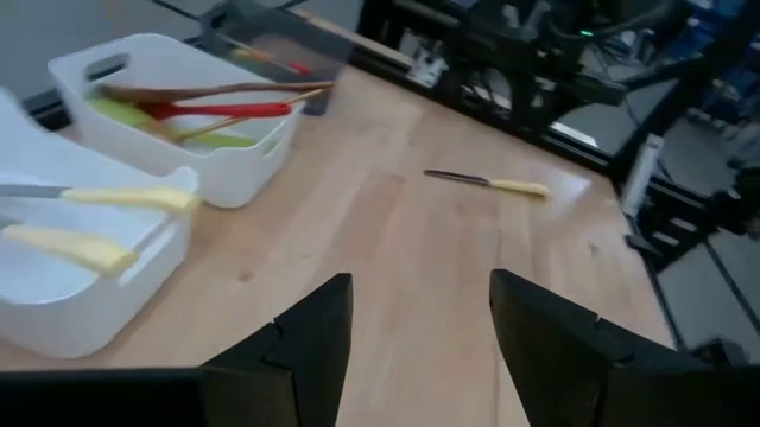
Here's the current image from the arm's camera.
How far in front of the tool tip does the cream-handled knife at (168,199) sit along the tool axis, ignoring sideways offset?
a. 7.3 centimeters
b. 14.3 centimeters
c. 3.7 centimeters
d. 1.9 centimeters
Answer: b
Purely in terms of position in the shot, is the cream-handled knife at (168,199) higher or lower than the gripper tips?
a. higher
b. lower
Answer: a
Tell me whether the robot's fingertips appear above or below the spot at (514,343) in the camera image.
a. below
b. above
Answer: b
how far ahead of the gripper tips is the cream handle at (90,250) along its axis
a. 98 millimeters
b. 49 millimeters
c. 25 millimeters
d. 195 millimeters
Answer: a
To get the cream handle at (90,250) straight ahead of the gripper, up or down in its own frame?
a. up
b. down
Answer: b
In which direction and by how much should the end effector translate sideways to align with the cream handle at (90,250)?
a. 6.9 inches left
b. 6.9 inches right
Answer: a
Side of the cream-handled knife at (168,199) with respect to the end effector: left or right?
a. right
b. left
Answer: b
